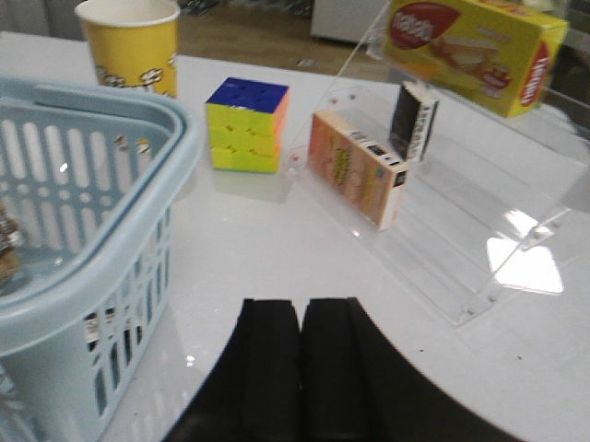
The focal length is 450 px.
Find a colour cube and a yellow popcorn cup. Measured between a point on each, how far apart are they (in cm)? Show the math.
Colour cube: at (246, 110), depth ≈ 55.4 cm
Yellow popcorn cup: at (132, 34), depth ≈ 51.5 cm
Offset across the image ≈ 14.6 cm
Depth offset = 55.4 − 51.5 = 3.9 cm
Straight-line distance = √(offset across the image² + depth offset²) = √(14.6² + 3.9²) = 15.1 cm
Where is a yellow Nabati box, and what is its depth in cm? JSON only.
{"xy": [489, 50], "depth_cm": 44.2}
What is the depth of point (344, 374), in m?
0.084
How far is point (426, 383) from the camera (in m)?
0.078
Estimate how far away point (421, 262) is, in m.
0.497
